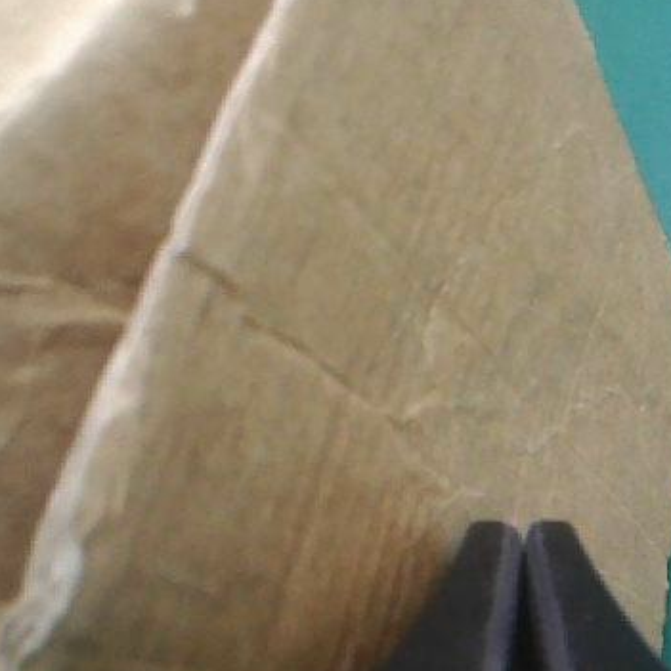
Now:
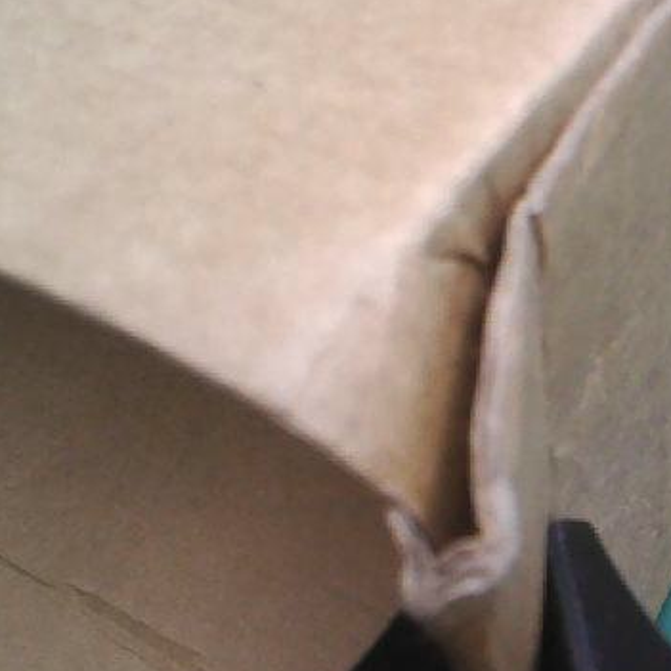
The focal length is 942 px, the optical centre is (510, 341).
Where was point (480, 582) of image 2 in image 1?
moved
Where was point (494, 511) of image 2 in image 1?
moved
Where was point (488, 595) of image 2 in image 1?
moved
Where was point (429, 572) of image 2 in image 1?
moved
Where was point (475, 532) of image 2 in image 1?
moved
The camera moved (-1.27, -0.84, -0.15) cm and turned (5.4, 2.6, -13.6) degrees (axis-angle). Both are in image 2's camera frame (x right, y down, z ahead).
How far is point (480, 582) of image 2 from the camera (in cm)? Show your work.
Same point in image 1: it moved, so can't triangulate
Depth by eye ≈ 7.6 cm
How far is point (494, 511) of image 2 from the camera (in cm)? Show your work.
Same point in image 1: it moved, so can't triangulate
Depth by eye ≈ 8.0 cm
